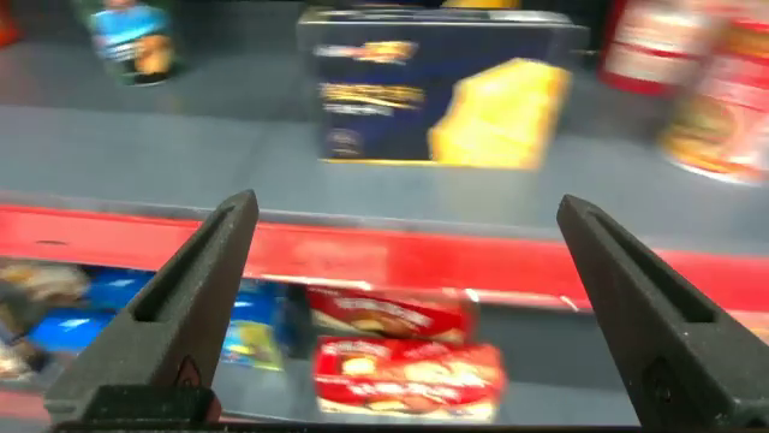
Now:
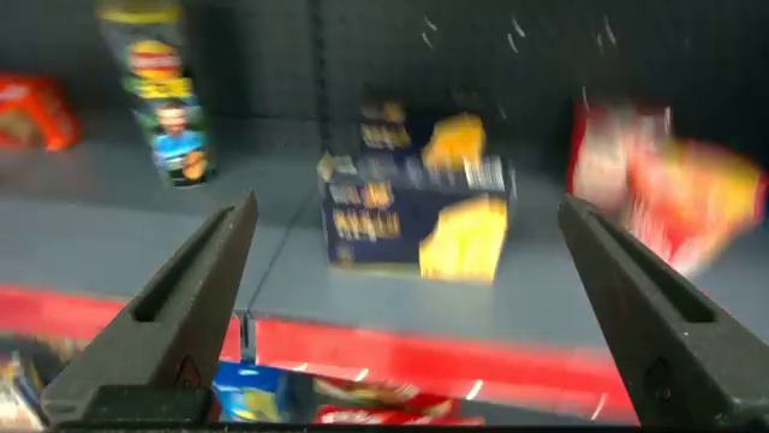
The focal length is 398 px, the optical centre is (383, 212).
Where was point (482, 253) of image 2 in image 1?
[514, 130]
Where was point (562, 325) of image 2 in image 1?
[616, 215]
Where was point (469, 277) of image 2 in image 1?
[495, 165]
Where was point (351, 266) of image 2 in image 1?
[347, 158]
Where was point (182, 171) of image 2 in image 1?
[133, 63]
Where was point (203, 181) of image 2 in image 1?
[164, 77]
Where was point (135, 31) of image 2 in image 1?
out of view
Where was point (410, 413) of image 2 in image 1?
[415, 340]
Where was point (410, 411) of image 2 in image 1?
[415, 339]
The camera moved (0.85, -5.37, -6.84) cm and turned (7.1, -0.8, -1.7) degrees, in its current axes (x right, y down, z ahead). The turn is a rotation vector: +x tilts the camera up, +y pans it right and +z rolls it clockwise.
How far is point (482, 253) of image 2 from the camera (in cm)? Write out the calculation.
In image 1: (514, 130)
Lens distortion: small
Without the rotation = (514, 130) rotated by (-7.1, 0.8, 1.7) degrees = (520, 184)
Shift in y = 184 - 253 = -69 px
Pixels from centre = 184 - 212 = -28 px
Depth = (focal length × move down - pixels from centre × move ahead) / shift = (398 × (-5.37) - (-28) × (-6.84)) / (-69) = (-2137.26 - 191.52) / (-69) = -2328.78 / (-69) = 33.8 cm
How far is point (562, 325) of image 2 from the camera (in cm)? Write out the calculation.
In image 1: (616, 215)
Lens distortion: small
Without the rotation = (616, 215) rotated by (-7.1, 0.8, 1.7) degrees = (625, 272)
Shift in x = 625 - 562 = 63 px
Pixels from centre = 625 - 383 = 242 px
Depth = (focal length × move right - pixels from centre × move ahead) / shift = (398 × 0.85 - 242 × (-6.84)) / 63 = (338.3 - (-1655.28)) / 63 = 1993.58 / 63 = 31.6 cm
